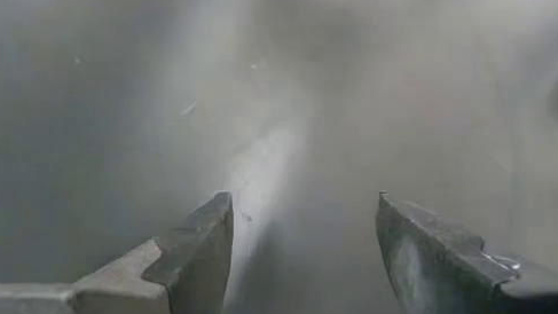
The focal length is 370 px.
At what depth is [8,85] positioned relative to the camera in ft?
0.568

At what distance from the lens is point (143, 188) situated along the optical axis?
7.06 inches

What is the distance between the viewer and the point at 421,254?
0.265 feet

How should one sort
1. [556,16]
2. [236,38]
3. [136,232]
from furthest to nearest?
[556,16] > [236,38] > [136,232]

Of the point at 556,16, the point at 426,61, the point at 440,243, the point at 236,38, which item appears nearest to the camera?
the point at 440,243

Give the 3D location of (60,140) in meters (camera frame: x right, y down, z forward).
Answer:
(-0.105, -0.008, 0.174)

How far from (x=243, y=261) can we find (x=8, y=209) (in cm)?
10.9

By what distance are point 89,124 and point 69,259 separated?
6.4cm

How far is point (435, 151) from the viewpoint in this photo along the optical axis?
22.3cm

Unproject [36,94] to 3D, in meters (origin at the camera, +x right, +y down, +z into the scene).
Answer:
(-0.118, -0.030, 0.176)

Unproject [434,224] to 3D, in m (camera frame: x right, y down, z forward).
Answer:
(0.035, 0.015, 0.085)

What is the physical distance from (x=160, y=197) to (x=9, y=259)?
0.068 meters

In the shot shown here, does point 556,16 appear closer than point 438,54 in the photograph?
No

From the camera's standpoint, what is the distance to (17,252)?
0.529 ft

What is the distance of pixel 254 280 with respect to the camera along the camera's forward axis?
183mm

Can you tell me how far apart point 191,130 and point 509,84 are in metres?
0.211

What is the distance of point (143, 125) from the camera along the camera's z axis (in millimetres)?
185

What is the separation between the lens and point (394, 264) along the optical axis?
0.094 m

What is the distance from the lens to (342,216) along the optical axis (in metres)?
0.201

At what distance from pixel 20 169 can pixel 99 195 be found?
37mm

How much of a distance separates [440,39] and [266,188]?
0.506 feet

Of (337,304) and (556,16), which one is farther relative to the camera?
(556,16)

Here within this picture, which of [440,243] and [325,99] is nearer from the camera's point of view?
[440,243]
